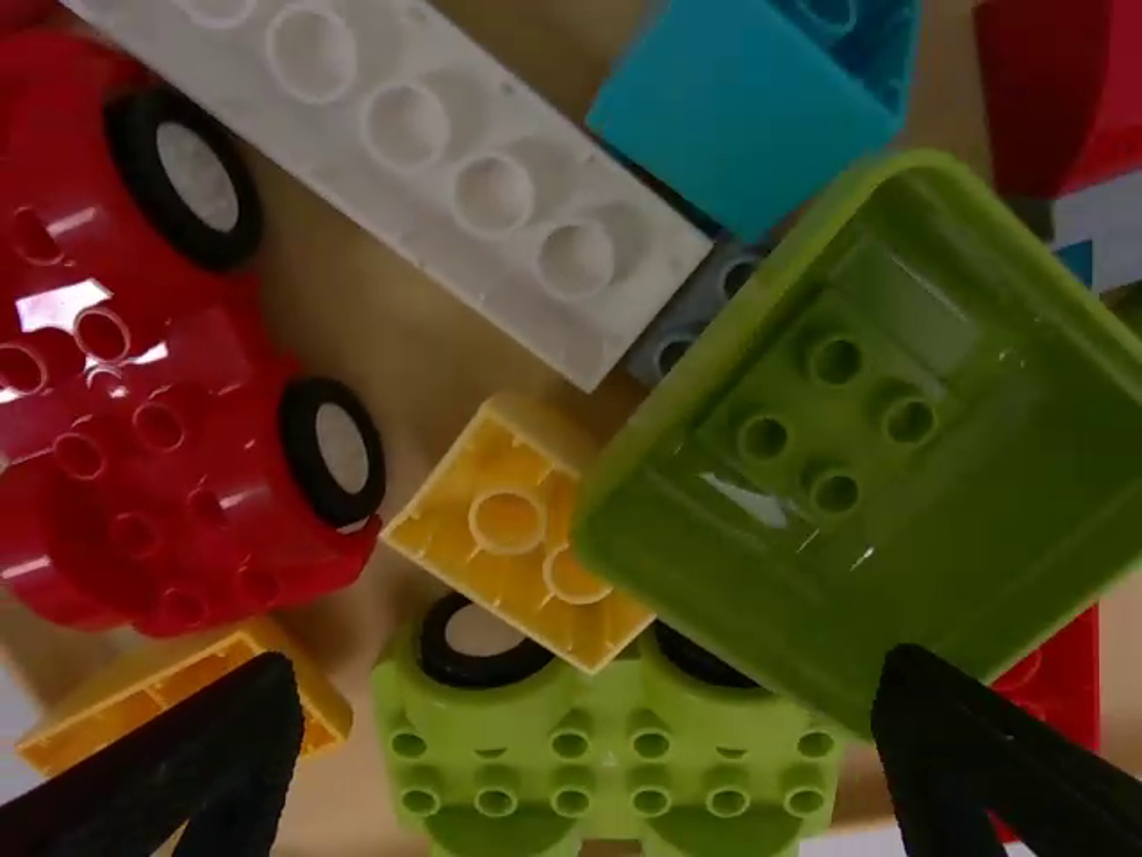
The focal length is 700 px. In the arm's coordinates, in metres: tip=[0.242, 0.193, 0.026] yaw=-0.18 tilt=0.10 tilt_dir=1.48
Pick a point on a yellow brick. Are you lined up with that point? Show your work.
Yellow brick: pixel (511, 516)
Where the gripper would land: (590, 593)
Error right in the image ≈ -0.014 m
Error up in the image ≈ 0.011 m
Image right, in the arm's axes = (cos(yaw), sin(yaw)) = (cos(-0.18), sin(-0.18)) = (0.984, -0.179)
Image up, in the arm's axes = (-sin(yaw), cos(yaw)) = (0.179, 0.984)
Move = error right · image right + error up · image up = -0.014 · (0.984, -0.179) + 0.011 · (0.179, 0.984) = (-0.012, 0.013) m
Target = tip + move = (0.242, 0.193) + (-0.012, 0.013) = (0.230, 0.206) m
Distance to move = √((-0.012)² + 0.013²) = 0.018 m
Lined up (within 0.02 m)? 0.018 < 0.02, so yes
